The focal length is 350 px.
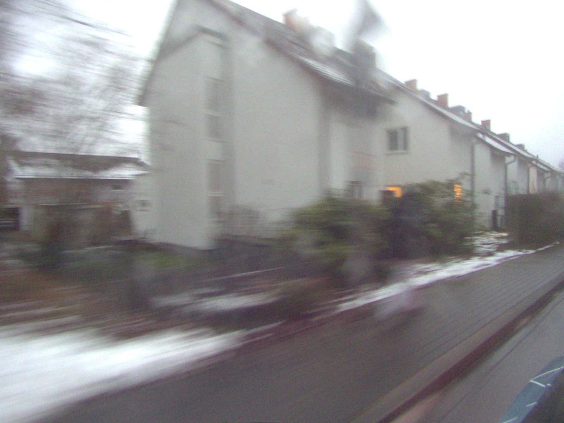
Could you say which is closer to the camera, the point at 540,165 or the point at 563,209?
the point at 563,209

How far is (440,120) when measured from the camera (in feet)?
54.2

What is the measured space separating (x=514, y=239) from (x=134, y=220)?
17546 mm

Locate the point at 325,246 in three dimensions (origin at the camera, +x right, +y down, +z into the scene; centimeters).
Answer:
(74, 58, 609)

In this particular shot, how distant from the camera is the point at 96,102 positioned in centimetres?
310

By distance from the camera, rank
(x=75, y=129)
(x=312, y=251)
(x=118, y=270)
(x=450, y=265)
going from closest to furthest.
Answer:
(x=312, y=251)
(x=450, y=265)
(x=118, y=270)
(x=75, y=129)

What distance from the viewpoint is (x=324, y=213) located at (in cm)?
625

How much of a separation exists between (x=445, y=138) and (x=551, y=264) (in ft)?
27.8

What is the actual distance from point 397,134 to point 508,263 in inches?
408

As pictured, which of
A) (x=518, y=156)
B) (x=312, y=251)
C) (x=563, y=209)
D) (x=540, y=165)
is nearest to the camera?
(x=312, y=251)

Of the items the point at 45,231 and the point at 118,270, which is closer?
the point at 118,270

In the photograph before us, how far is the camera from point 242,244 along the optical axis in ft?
33.6

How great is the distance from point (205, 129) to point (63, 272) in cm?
616

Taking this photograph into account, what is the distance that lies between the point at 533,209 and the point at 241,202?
1009cm

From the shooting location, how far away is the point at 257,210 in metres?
11.5

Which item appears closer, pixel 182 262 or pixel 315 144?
pixel 315 144

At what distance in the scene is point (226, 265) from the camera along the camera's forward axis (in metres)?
10.5

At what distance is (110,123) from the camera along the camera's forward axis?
12.0 m

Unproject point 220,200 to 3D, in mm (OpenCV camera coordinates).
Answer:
(-2219, -390, 12334)

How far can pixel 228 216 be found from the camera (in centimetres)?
1253

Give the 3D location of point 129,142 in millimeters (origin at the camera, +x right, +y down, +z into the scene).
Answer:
(-5265, -2283, 11692)

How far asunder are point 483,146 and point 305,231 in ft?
62.3

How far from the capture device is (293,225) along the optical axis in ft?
21.5
